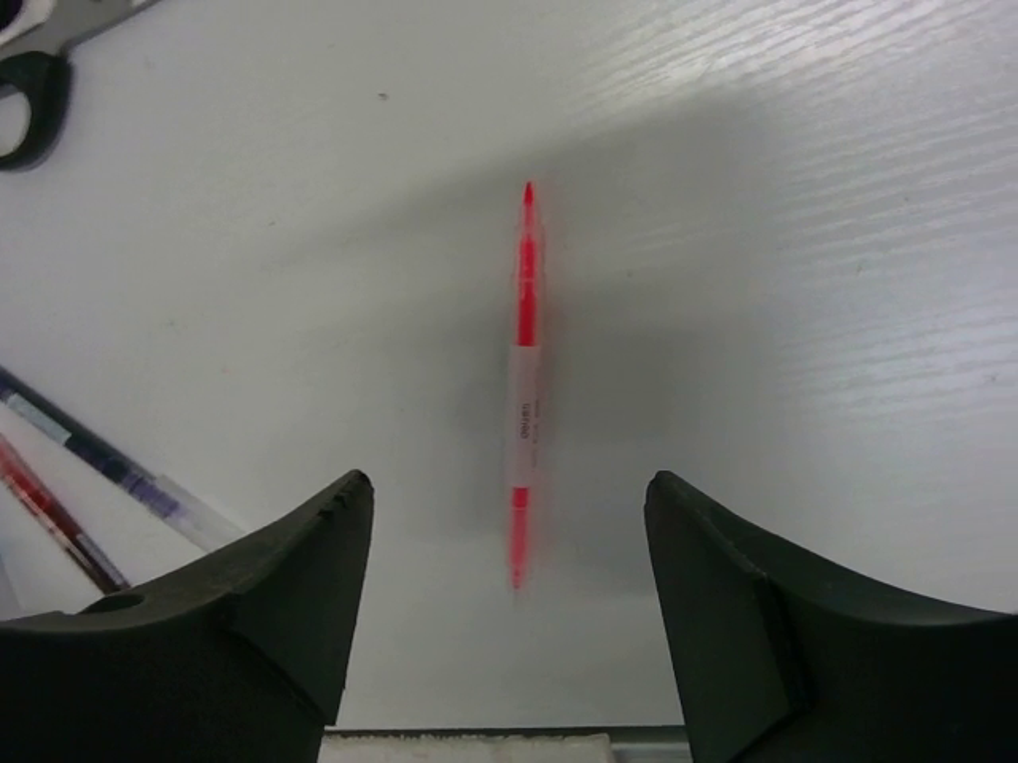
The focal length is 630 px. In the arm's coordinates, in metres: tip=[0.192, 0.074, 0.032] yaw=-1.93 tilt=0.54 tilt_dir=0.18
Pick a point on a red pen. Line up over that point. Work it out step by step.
Red pen: pixel (525, 353)
Spot straight below the gripper: (557, 401)
Gap right in the image ~ -0.009 m
Gap up in the image ~ 0.017 m
Image right, in the arm's axes = (cos(yaw), sin(yaw)) = (cos(-1.93), sin(-1.93)) = (-0.352, -0.936)
Image up, in the arm's axes = (-sin(yaw), cos(yaw)) = (0.936, -0.352)
Move = gap right * image right + gap up * image up = -0.009 * (-0.352, -0.936) + 0.017 * (0.936, -0.352) = (0.019, 0.002) m
Goal = tip + move = (0.192, 0.074) + (0.019, 0.002) = (0.211, 0.076) m
Distance to move = sqrt(0.019**2 + 0.002**2) = 0.019 m
Already lined up (within 0.02 m)? 0.019 < 0.02, so yes
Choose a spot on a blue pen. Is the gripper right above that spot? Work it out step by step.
Blue pen: pixel (202, 525)
Spot straight below the gripper: (557, 401)
Gap right in the image ~ -0.147 m
Gap up in the image ~ -0.070 m
Image right, in the arm's axes = (cos(yaw), sin(yaw)) = (cos(-1.93), sin(-1.93)) = (-0.352, -0.936)
Image up, in the arm's axes = (-sin(yaw), cos(yaw)) = (0.936, -0.352)
Move = gap right * image right + gap up * image up = -0.147 * (-0.352, -0.936) + (-0.070) * (0.936, -0.352) = (-0.014, 0.162) m
Goal = tip + move = (0.192, 0.074) + (-0.014, 0.162) = (0.178, 0.236) m
Distance to move = sqrt((-0.014)**2 + 0.162**2) = 0.163 m
Lined up (within 0.02 m)? 0.163 >= 0.02, so no
